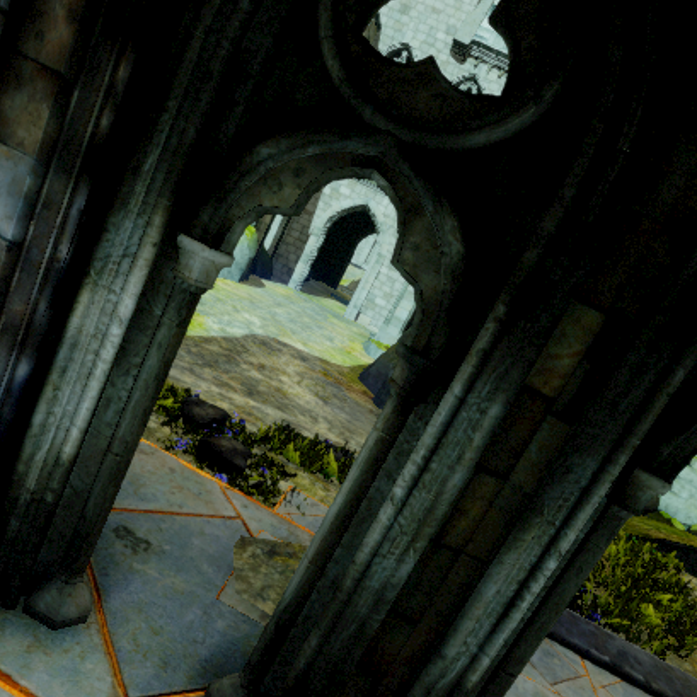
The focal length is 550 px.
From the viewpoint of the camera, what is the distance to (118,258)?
2.43 m

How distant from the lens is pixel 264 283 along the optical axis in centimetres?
2269

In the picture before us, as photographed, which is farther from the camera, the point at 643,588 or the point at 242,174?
the point at 643,588

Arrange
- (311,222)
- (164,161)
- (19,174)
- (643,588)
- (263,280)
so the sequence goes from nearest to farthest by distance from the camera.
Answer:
(19,174) < (164,161) < (643,588) < (263,280) < (311,222)

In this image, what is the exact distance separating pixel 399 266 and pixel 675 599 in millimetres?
7662

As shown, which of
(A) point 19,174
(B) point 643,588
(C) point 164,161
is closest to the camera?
(A) point 19,174

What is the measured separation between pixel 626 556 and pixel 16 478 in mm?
8340

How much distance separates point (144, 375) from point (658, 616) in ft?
23.8

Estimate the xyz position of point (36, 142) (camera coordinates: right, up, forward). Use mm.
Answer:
(-1236, 811, 2148)

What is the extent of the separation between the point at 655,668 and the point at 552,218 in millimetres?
5609

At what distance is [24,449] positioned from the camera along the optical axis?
256cm

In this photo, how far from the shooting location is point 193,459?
18.5 ft

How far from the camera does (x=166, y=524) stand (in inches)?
161

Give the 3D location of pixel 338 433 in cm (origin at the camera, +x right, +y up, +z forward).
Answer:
(-20, -149, 940)

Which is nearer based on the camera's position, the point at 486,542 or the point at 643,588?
the point at 486,542

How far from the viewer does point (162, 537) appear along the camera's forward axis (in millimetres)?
3920

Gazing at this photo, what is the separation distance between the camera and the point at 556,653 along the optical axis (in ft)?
16.7

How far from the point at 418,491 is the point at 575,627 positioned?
4.39 metres

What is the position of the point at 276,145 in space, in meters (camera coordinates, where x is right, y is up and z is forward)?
(-0.31, 0.86, 2.38)

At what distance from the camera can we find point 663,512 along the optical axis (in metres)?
23.8

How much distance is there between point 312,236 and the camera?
82.2 feet

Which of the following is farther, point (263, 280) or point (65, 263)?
point (263, 280)

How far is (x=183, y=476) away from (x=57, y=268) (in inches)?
115
